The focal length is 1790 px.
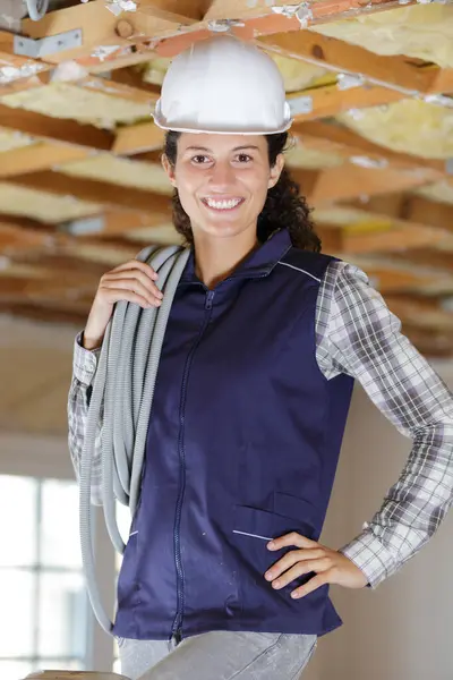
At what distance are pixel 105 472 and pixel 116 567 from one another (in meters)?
7.37

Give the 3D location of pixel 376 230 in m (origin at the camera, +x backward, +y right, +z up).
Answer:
(-7.85, 0.66, 0.48)

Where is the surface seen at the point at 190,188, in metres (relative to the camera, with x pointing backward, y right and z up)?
(-2.93, -0.06, 0.25)

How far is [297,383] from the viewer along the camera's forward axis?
9.19 ft

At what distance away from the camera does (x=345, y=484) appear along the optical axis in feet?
40.2

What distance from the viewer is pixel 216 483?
274 centimetres

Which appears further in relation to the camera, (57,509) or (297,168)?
(57,509)

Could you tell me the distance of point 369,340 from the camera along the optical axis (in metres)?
2.81

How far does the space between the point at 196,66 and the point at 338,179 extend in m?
3.62

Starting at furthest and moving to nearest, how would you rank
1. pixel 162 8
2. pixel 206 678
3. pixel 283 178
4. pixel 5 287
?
1. pixel 5 287
2. pixel 162 8
3. pixel 283 178
4. pixel 206 678

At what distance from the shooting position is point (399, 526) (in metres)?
2.80

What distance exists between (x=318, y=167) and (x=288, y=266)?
3.73 m

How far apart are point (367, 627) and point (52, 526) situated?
2.84 metres

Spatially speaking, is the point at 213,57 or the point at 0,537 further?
the point at 0,537

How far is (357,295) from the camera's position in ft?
9.28

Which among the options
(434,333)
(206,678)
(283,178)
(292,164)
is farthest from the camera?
(434,333)

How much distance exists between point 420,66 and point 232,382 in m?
2.36

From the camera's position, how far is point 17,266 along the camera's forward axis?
8.80 m

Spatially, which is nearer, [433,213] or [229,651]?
[229,651]

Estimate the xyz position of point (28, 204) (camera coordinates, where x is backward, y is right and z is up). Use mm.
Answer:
(-7272, -802, 549)

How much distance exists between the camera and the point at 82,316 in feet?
34.5

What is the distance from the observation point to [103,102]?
5.47m

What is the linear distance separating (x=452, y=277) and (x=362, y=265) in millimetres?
431
